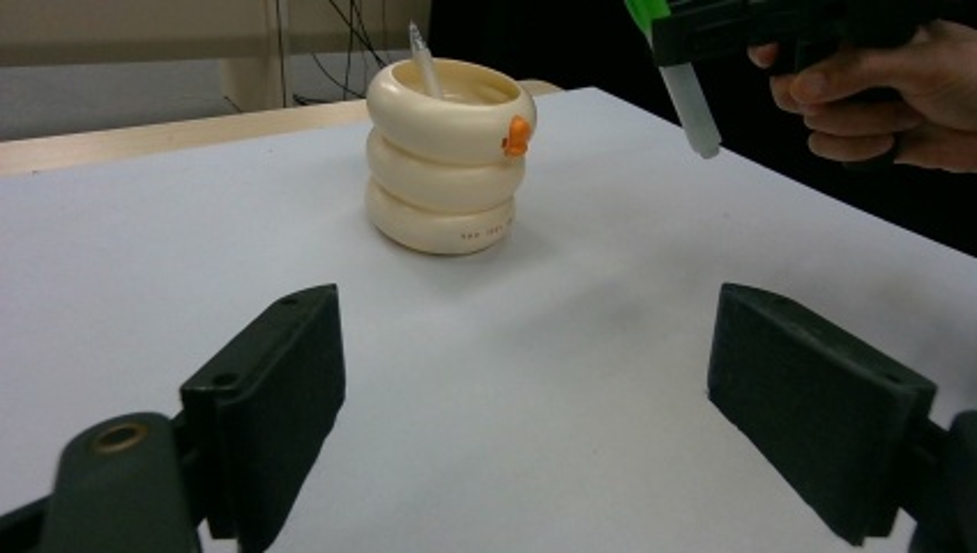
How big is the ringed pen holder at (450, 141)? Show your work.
Real size ≈ 13.1 cm
Edge pixels: (448, 254), (452, 61)
Size in pixels = √((452 - 448)² + (254 - 61)²) = 193 px
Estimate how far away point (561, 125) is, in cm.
54.9
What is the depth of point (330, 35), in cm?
164.8
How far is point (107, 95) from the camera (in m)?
1.904
